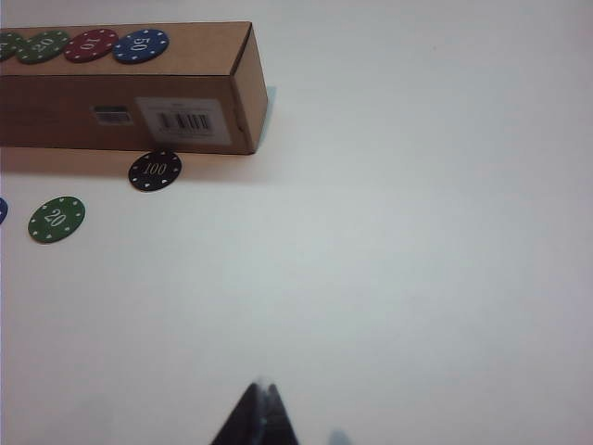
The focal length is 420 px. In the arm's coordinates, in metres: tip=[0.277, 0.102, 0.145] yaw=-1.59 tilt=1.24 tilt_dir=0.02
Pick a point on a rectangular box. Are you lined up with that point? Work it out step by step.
Rectangular box: pixel (121, 115)
Spot straight below the gripper: below the image
Offset right in the image ~ -0.134 m
Offset up in the image ~ 0.215 m
Image right, in the arm's axes = (cos(yaw), sin(yaw)) = (cos(-1.59), sin(-1.59)) = (-0.019, -1.000)
Image up, in the arm's axes = (-sin(yaw), cos(yaw)) = (1.000, -0.019)
Move = offset right * image right + offset up * image up = -0.134 * (-0.019, -1.000) + 0.215 * (1.000, -0.019) = (0.218, 0.130) m
Goal = tip + move = (0.277, 0.102) + (0.218, 0.130) = (0.495, 0.232) m
Distance to move = sqrt(0.218**2 + 0.130**2) = 0.254 m
Lined up (within 0.02 m)? 0.254 >= 0.02, so no
